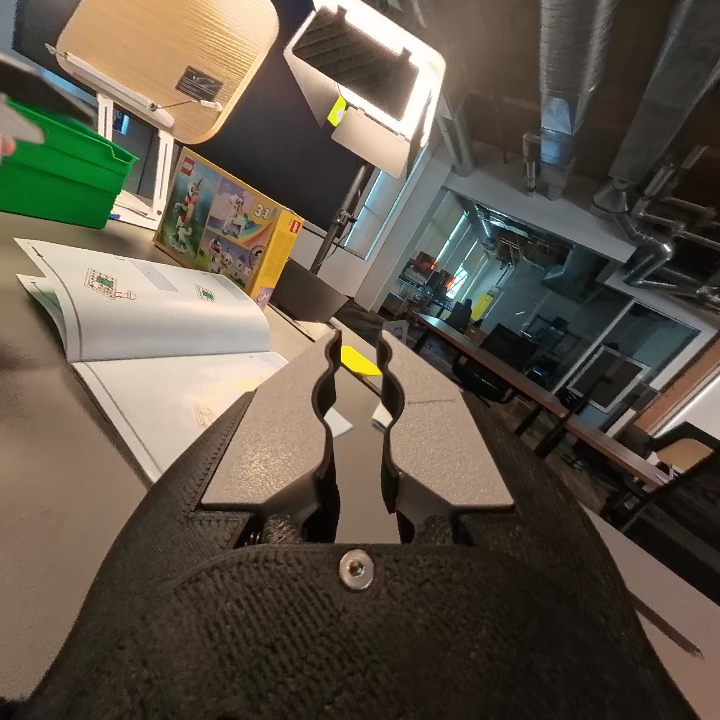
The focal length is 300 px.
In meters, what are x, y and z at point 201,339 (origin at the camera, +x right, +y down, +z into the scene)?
(-0.139, -0.018, 0.264)

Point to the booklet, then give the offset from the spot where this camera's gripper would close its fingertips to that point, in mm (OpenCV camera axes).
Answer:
[156,323], offset (-157, -15, 80)

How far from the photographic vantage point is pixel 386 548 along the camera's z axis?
0.05 meters

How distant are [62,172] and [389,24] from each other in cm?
44.0

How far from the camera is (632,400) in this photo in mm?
3423

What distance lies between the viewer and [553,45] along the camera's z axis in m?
2.14

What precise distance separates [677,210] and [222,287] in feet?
17.22

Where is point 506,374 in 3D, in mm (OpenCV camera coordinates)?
(973, 99, 2012)

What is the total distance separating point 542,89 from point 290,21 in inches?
91.67

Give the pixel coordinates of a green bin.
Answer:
(58,183)

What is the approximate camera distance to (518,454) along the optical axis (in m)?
0.07

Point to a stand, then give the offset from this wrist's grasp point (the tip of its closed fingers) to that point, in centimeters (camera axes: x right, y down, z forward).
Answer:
(344, 209), offset (-3.6, -35.1, 57.7)

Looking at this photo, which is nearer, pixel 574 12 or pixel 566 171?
pixel 574 12

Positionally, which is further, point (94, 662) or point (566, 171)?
point (566, 171)

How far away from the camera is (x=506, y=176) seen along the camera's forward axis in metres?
4.56

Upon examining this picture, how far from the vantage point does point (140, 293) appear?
0.24 m

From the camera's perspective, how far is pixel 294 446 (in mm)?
77

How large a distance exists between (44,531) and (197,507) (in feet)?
0.35

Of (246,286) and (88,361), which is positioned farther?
(246,286)

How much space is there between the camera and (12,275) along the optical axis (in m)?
0.23
